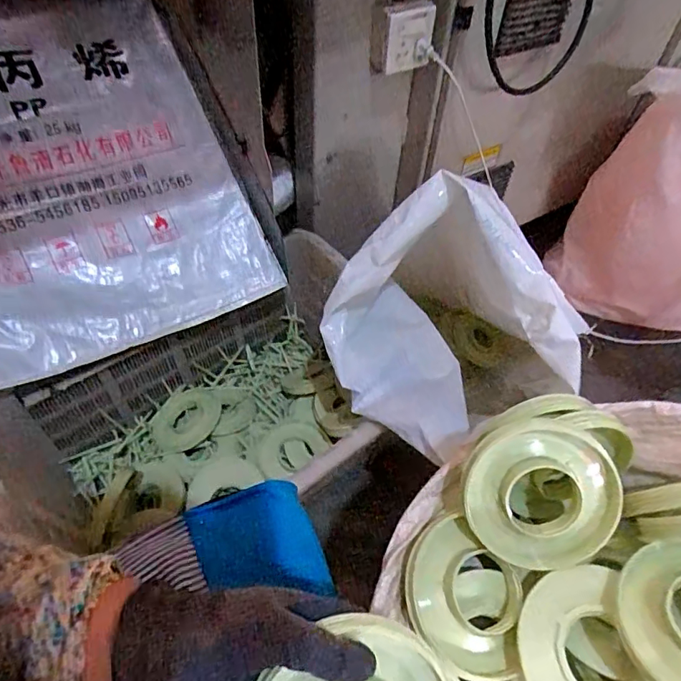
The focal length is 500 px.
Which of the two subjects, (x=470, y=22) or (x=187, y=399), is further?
(x=187, y=399)

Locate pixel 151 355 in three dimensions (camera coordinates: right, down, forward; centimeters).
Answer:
(-32.8, 2.6, 87.4)

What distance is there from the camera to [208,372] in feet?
3.29

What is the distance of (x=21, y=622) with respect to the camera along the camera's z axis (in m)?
0.30

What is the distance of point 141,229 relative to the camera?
34.21 inches

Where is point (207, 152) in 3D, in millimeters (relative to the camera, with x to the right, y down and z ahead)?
(-243, -344, 915)

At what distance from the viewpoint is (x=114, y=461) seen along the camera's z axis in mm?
938

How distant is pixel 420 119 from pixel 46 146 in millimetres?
644

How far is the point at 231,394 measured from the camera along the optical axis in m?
1.01

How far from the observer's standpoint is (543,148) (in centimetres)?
108.7

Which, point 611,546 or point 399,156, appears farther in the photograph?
point 399,156

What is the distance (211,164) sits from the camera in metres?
0.93

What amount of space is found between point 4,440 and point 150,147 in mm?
539

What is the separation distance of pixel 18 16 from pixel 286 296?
60.0 centimetres

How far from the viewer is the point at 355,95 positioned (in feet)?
2.72

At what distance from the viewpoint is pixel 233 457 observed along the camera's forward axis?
90.6 centimetres

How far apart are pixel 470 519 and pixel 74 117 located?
0.87 meters

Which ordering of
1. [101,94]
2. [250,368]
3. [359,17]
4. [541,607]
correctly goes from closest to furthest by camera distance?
[541,607] < [359,17] < [101,94] < [250,368]

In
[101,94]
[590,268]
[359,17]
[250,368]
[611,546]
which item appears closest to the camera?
[611,546]

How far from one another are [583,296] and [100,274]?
3.452 ft

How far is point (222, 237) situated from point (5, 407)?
0.43 meters

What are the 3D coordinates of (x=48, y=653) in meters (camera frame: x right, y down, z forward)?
(-0.172, 0.184, 0.300)

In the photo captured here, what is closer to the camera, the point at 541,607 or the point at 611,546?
the point at 541,607
